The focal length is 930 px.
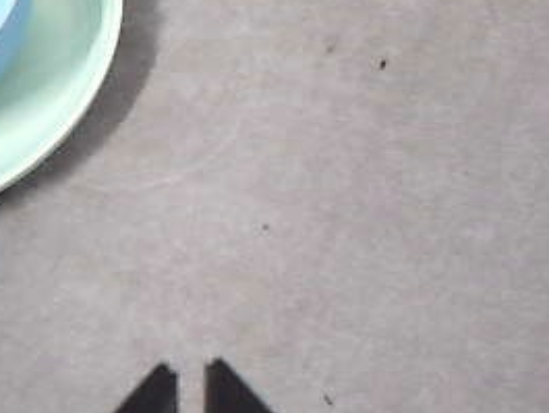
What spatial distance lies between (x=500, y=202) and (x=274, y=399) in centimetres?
12.1

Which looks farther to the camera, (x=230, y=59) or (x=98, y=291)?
(x=230, y=59)

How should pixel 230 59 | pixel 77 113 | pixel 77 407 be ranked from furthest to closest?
pixel 230 59 → pixel 77 113 → pixel 77 407

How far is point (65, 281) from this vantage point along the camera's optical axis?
386 millimetres

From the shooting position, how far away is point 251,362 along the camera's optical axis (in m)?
0.369

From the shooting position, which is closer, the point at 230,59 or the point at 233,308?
the point at 233,308

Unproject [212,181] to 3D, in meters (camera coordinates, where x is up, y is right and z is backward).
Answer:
(0.011, -0.027, -0.398)

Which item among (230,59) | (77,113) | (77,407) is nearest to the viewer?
(77,407)

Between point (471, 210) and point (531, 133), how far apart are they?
0.043 m

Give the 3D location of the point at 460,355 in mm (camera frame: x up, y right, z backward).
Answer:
(-56, 70, -365)

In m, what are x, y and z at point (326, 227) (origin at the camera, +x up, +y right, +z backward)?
(-0.008, 0.021, -0.388)

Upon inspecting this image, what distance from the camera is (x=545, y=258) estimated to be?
1.240 feet

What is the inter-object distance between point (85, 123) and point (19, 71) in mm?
41

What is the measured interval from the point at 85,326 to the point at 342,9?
0.599 ft

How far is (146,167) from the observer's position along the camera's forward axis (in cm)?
40.3

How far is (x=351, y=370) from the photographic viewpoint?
0.366 metres

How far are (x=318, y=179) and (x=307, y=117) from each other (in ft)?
0.098

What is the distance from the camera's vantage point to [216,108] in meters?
0.411

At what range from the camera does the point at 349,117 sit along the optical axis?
1.332ft

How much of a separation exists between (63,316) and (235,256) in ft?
0.247

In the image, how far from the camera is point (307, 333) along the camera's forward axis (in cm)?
37.2

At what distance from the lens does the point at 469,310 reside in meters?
0.372
